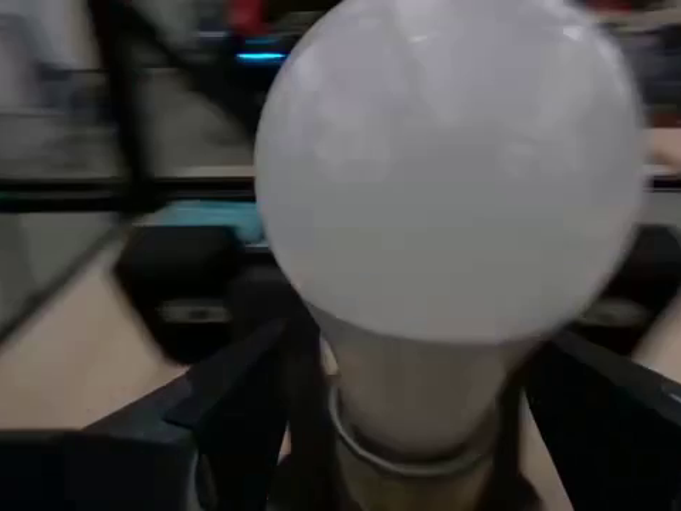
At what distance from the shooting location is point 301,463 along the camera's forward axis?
0.404ft

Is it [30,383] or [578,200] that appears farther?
[30,383]

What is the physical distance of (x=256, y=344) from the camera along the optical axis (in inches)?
3.56

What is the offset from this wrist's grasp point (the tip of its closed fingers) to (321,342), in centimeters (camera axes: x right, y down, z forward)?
(-2.1, 0.6, 2.9)

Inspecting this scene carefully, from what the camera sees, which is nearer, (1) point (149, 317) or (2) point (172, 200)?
(1) point (149, 317)

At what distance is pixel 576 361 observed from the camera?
0.263ft

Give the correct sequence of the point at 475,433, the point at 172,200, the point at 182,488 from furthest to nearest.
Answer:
the point at 172,200
the point at 475,433
the point at 182,488

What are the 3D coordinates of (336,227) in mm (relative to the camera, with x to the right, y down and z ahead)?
(0, -4, 63)

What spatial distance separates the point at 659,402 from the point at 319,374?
8.5cm

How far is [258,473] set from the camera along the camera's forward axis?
8.4 cm

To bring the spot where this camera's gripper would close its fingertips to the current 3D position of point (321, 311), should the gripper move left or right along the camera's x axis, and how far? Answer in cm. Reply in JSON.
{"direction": "left", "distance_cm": 1.9}

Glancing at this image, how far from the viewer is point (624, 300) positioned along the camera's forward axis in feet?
0.468

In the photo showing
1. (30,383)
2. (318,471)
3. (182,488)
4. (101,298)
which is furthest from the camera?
(101,298)

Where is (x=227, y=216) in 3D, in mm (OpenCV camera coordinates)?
(-113, -39, 479)

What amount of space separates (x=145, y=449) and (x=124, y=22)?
20.95 inches

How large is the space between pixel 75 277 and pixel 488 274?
45.1cm

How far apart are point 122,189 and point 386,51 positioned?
57.3cm

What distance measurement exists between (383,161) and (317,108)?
12 mm

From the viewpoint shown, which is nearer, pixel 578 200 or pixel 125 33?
pixel 578 200

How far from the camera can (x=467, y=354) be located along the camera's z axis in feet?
0.210

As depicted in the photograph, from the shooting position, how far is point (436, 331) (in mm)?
62

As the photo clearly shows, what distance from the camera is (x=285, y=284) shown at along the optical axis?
0.469 feet

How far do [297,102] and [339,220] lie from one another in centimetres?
1.7

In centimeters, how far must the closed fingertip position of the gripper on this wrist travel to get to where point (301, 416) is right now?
4.0

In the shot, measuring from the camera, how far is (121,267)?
0.484 ft

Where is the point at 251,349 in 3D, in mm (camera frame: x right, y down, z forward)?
(-16, 18, 88)

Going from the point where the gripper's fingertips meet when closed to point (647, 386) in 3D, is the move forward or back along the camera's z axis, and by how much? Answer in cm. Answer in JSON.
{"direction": "back", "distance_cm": 3.9}
